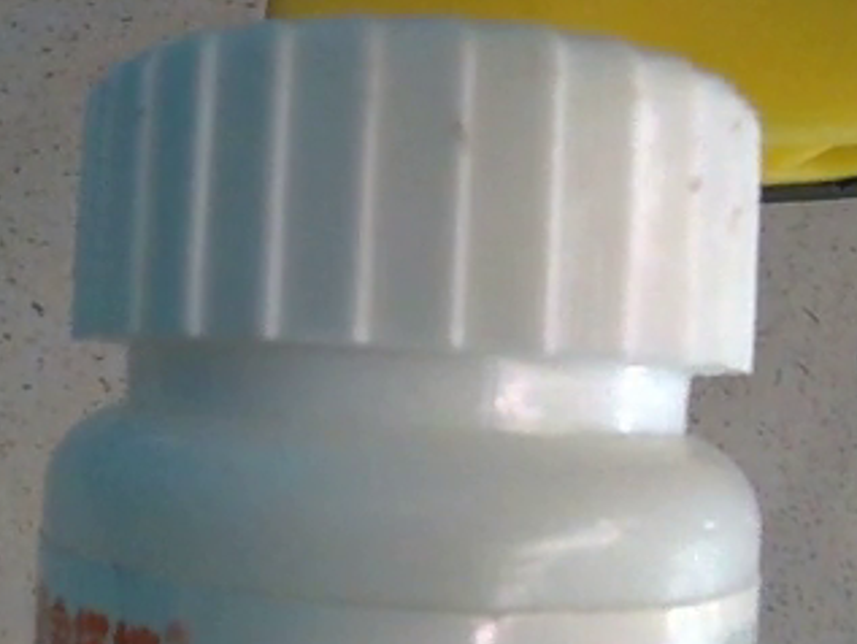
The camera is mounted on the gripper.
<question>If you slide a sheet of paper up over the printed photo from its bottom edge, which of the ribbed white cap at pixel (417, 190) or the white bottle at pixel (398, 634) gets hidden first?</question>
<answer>The white bottle</answer>
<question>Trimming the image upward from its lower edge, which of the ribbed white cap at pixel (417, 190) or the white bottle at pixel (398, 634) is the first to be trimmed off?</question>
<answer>The white bottle</answer>
